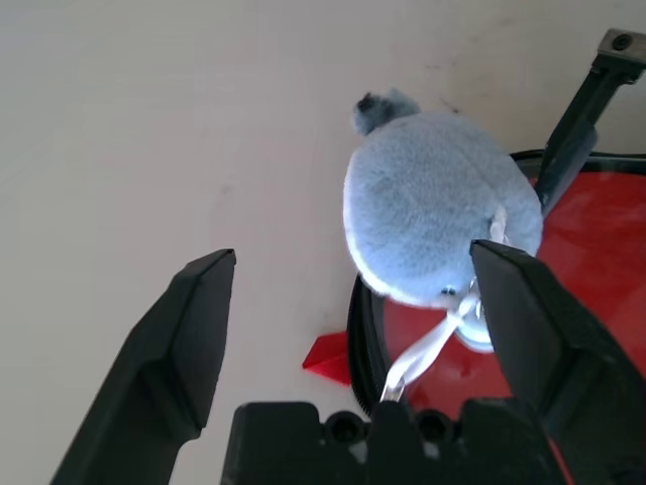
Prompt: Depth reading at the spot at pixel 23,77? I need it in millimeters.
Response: 398 mm

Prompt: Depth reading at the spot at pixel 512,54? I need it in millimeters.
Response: 294 mm

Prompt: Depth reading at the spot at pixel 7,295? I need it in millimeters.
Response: 262 mm

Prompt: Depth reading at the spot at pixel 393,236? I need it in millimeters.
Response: 154 mm

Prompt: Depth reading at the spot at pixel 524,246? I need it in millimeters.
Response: 153 mm

